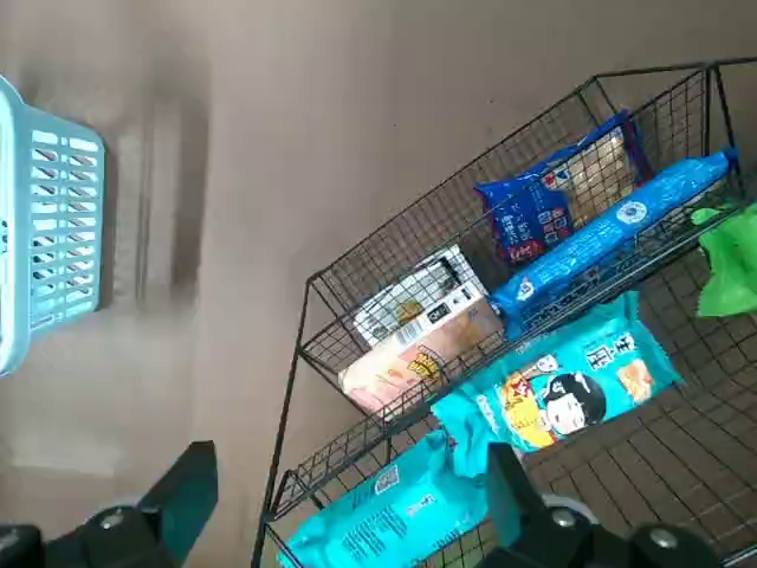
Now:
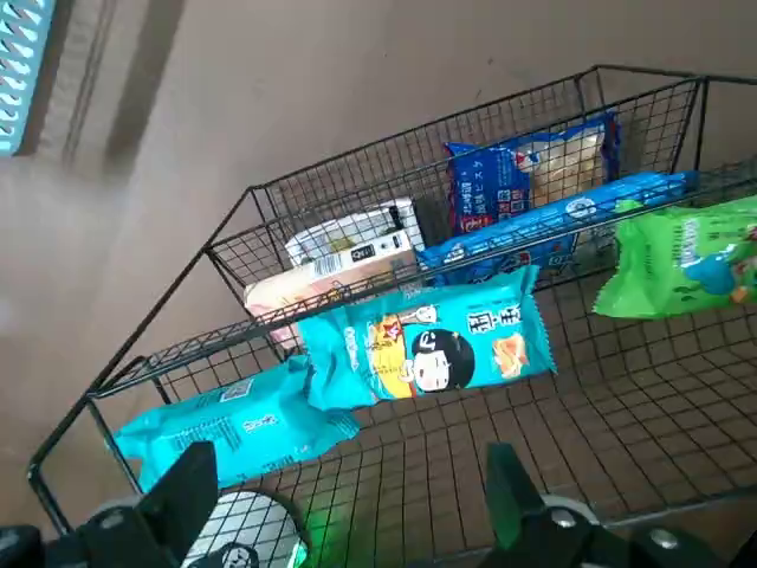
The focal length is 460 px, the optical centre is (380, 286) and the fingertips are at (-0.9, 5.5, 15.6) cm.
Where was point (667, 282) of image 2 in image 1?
out of view
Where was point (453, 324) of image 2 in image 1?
[574, 366]
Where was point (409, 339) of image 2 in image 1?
[538, 390]
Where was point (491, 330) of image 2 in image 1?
[611, 362]
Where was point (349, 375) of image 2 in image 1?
[491, 439]
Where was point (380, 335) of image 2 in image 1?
[510, 394]
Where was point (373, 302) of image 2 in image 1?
[493, 366]
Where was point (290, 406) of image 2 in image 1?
[441, 481]
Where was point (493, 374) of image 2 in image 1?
[625, 401]
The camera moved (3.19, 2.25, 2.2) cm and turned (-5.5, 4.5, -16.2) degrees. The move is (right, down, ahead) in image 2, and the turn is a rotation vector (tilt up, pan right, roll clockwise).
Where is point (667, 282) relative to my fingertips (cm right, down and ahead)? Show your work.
Match in image 1: out of view, so can't triangulate
Estimated depth: about 19.6 cm
Right of the camera: about 12.4 cm
Down from the camera: about -0.2 cm
From the fingertips = (right, down, depth) - fingertips = (12.4, -0.2, 19.6) - (-0.9, 5.5, 15.6) = (13.3, -5.7, 4.0) cm
Is that point where the fingertips would close? no
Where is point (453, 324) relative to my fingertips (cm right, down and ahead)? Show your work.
Match in image 1: (574, 366)
Lens distortion: small
Without the rotation = (574, 366) rotated by (5.5, -4.5, 16.2) degrees = (508, 364)
Disparity in x = 508 - 453 = 55 px
Pixels from centre = 508 - 380 = 128 px
Depth = (focal length * move right - pixels from centre * move ahead) / disparity = (460 * 3.19 - 128 * 2.2) / 55 = (1467.4 - 281.6) / 55 = 1185.8 / 55 = 21.6 cm
Right of the camera = (x - centre x) * depth / focal length = (453 - 380) * 21.6 / 460 = 3.4 cm
Down from the camera = (y - centre y) * depth / focal length = (324 - 286) * 21.6 / 460 = 1.8 cm
From the fingertips = (right, down, depth) - fingertips = (3.4, 1.8, 21.6) - (-0.9, 5.5, 15.6) = (4.3, -3.7, 6.0) cm
Is that point where the fingertips would close? no
